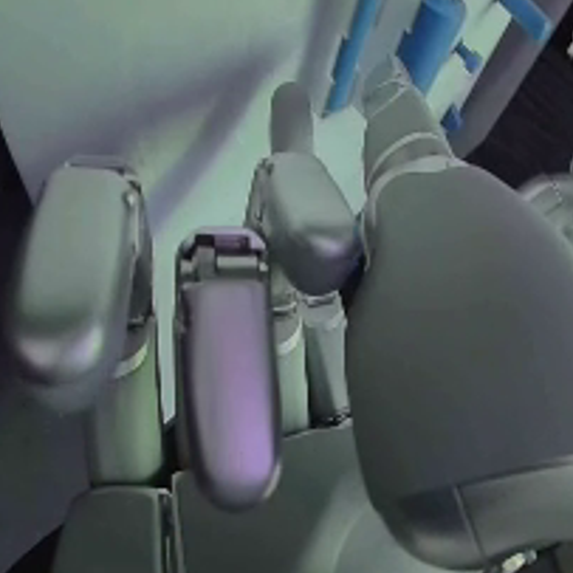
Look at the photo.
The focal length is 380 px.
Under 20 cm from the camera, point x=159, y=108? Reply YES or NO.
YES.
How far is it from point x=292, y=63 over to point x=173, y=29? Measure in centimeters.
6
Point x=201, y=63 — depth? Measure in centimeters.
11
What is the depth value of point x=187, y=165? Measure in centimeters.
14
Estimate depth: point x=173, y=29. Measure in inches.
4
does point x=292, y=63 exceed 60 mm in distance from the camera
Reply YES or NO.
YES.
